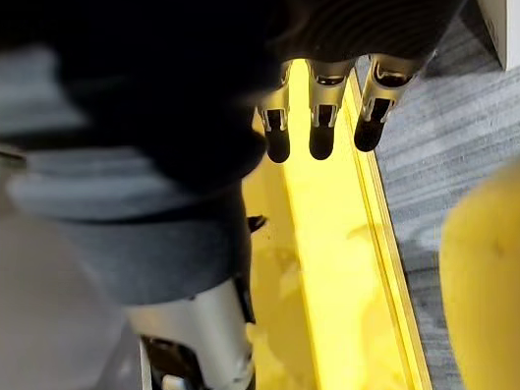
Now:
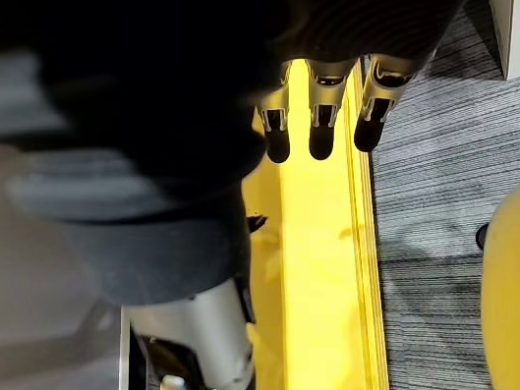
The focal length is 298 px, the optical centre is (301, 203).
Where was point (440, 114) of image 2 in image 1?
[443, 113]
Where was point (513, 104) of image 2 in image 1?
[516, 94]
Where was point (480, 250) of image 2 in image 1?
hidden
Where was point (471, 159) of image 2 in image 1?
[482, 155]
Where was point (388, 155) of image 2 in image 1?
[395, 161]
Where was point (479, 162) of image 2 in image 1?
[490, 157]
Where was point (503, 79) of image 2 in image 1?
[502, 69]
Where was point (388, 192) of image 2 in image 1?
[400, 198]
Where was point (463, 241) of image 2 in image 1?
hidden
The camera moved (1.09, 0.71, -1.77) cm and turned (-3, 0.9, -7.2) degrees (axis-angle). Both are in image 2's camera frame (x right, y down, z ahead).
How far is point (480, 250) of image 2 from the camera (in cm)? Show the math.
Match in image 1: hidden, so can't triangulate
Depth by eye: about 53.6 cm
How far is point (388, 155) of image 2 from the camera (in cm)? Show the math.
Match in image 1: (395, 161)
Lens distortion: small
Corrected for the turn = (395, 161) rotated by (3, -0.9, 7.2) degrees = (396, 157)
Shift in x = 396 - 388 = 8 px, too small to triangulate
Depth by eye: about 64.1 cm
